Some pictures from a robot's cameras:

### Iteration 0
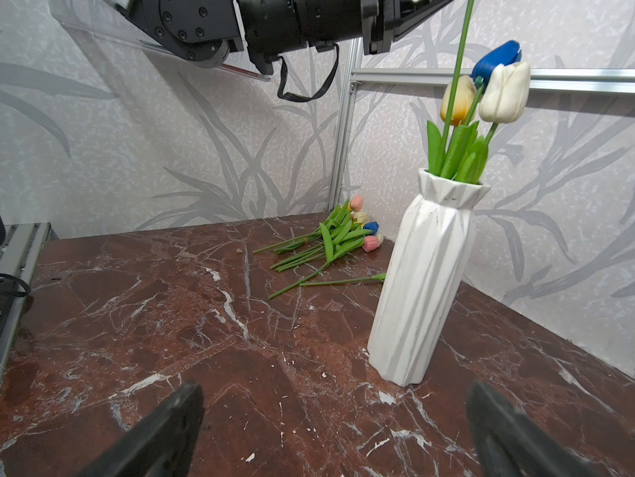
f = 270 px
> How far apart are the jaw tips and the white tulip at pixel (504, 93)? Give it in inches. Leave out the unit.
10.0

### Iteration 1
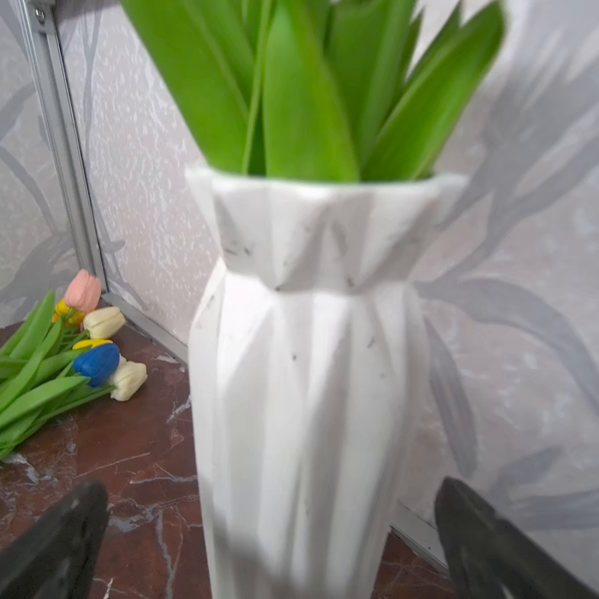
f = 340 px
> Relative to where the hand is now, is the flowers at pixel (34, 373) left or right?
left
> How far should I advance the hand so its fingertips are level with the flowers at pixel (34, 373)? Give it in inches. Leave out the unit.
7.9

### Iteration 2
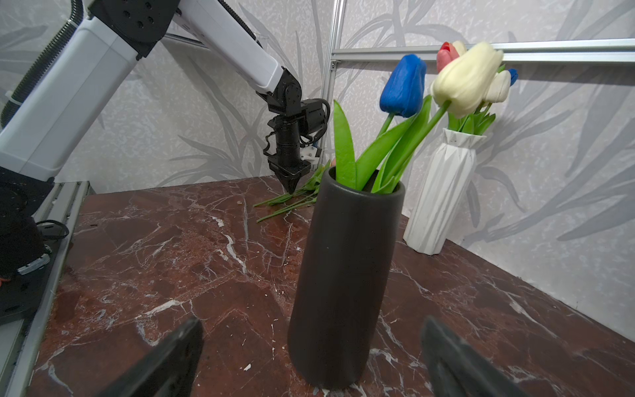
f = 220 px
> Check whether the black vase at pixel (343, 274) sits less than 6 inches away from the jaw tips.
yes

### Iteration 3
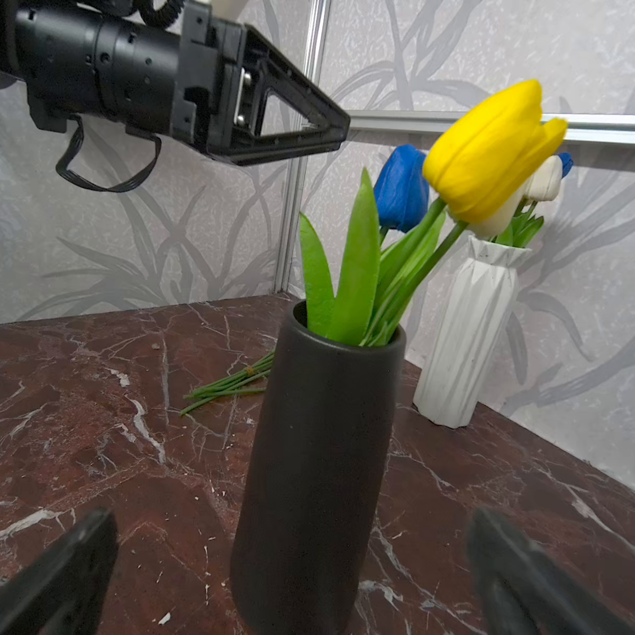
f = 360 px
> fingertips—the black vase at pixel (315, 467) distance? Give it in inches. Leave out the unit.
4.2
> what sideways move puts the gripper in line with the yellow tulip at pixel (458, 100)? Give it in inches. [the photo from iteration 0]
right: 5.1
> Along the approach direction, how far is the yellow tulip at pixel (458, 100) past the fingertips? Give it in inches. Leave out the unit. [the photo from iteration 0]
9.3
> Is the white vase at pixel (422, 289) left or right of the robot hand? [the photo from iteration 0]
right
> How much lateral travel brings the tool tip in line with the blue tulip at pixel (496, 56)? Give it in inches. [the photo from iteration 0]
right: 6.1
